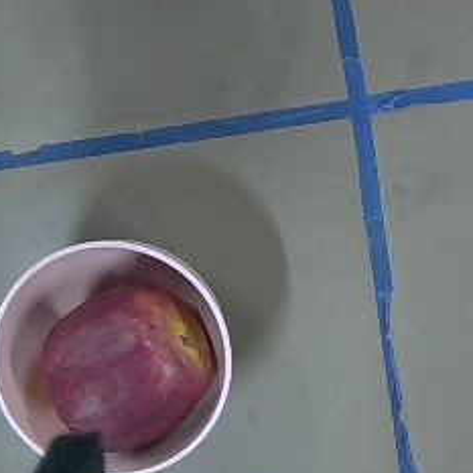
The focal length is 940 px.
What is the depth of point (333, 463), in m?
0.523
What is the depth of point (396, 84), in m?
0.504
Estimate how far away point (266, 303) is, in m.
0.517
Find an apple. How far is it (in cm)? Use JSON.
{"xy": [130, 366], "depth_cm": 46.5}
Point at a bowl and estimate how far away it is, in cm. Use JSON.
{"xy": [72, 275], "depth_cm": 50.4}
